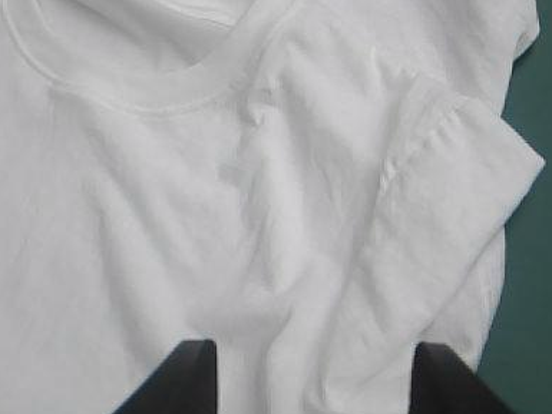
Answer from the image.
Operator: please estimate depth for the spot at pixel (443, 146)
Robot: 323 millimeters
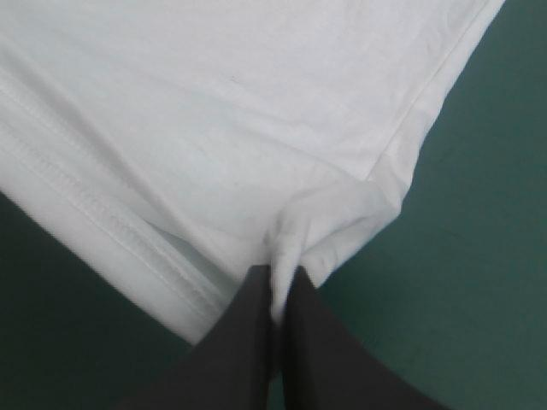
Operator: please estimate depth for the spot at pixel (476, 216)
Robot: 234 millimeters
